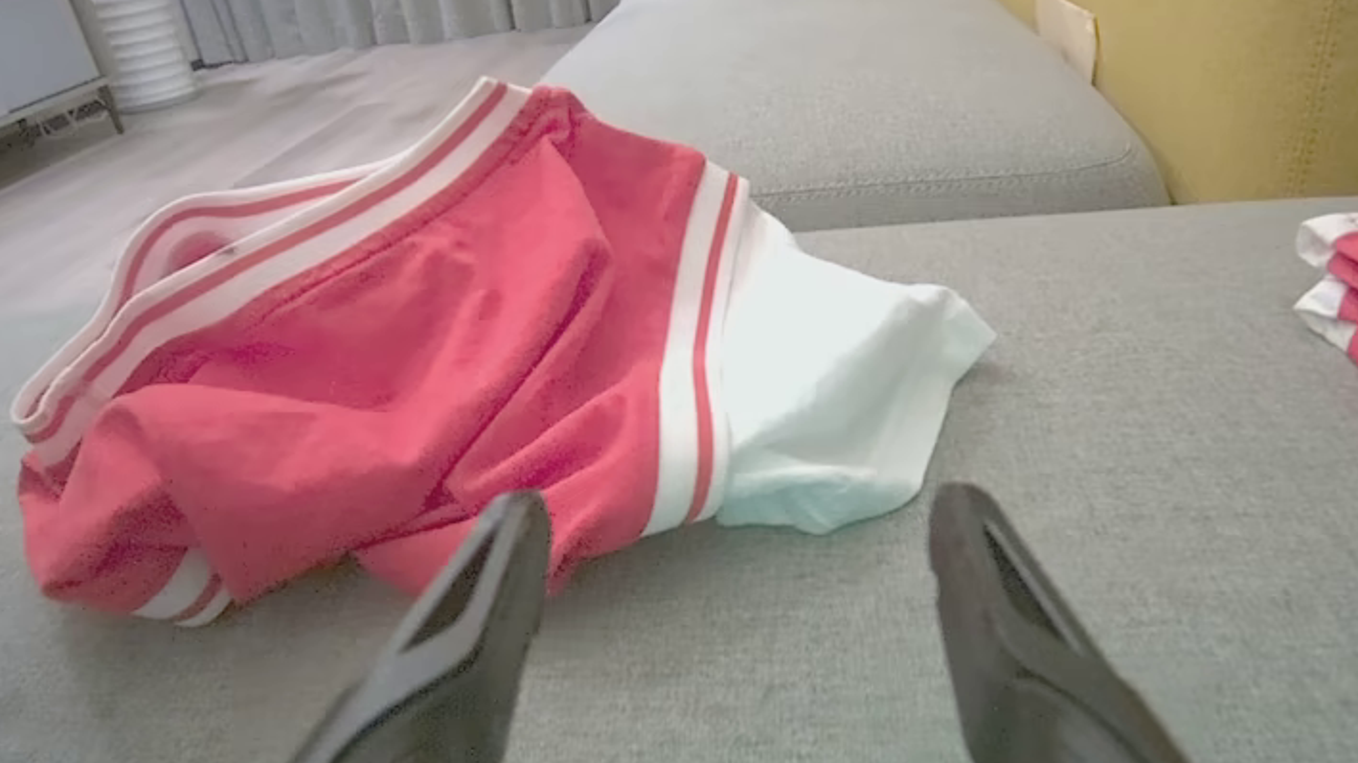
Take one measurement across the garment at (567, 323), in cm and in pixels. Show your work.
True span ≈ 23.7 cm
Edge pixels: (20, 393), (882, 283)
Apparent span = √((882 - 20)² + (393 - 283)²) = 869 px
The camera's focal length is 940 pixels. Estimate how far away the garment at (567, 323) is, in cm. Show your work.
Distance = focal length · true span / apparent span = 940 · 23.7 / 869 = 25.6 cm
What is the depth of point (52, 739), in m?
0.220
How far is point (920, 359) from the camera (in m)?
0.288
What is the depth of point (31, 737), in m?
0.221
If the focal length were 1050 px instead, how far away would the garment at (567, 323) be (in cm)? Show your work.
Distance = focal length · true span / apparent span = 1050 · 23.7 / 869 = 28.6 cm
